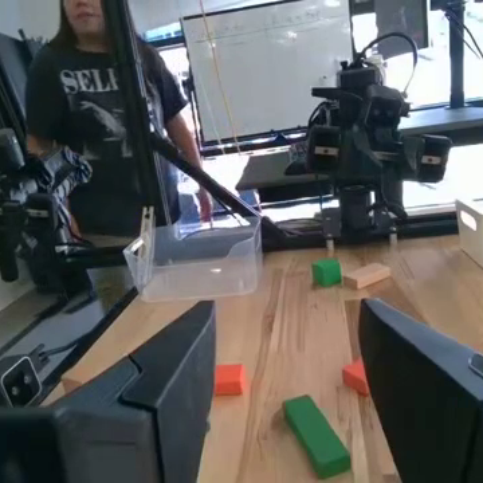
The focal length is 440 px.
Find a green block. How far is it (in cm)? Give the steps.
Location: (306, 420)
Edge pixels: (302, 443), (331, 428)
Span in the image = √((331 − 302)² + (443 − 428)²) = 33 px
Physical span ≈ 2.5 cm
Depth = focal length × physical span / span in the image = 440 × 2.5 / 33 = 33.3 cm
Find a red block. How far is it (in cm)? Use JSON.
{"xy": [352, 383], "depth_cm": 39.8}
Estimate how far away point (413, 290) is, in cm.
56.8
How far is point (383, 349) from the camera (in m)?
0.09
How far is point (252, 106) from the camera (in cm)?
323.0
